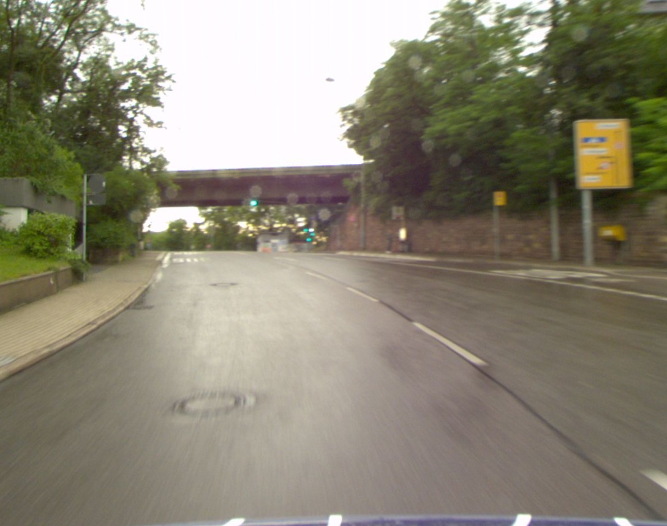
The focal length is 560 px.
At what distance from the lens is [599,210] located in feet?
73.4

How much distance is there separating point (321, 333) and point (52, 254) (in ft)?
32.5

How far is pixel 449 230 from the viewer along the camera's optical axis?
3482 cm

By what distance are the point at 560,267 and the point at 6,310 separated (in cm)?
1801

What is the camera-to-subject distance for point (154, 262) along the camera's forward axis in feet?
93.3

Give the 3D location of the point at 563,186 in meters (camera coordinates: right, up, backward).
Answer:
(10.20, 3.42, -24.60)

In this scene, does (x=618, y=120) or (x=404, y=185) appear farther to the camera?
(x=404, y=185)

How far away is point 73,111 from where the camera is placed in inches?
1722

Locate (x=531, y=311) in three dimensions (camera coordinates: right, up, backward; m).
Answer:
(3.80, -0.93, -10.76)

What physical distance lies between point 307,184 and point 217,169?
9.98 meters

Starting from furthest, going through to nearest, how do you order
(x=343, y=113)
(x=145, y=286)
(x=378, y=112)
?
(x=343, y=113) > (x=378, y=112) > (x=145, y=286)

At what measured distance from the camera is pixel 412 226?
40276mm

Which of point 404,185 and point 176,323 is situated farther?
point 404,185

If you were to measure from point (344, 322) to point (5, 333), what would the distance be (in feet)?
18.6

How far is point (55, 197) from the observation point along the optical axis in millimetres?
18415

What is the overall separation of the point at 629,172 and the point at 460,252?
1423 cm

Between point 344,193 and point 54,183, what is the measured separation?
43.6 m

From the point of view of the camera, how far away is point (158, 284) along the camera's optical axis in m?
18.6

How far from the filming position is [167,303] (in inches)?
545

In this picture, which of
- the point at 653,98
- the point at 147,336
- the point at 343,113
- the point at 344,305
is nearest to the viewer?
the point at 147,336

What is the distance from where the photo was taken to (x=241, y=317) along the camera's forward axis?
1151 centimetres

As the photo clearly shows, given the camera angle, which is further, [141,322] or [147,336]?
[141,322]

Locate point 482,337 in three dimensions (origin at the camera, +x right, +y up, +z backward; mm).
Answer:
(2198, -1105, -8310)
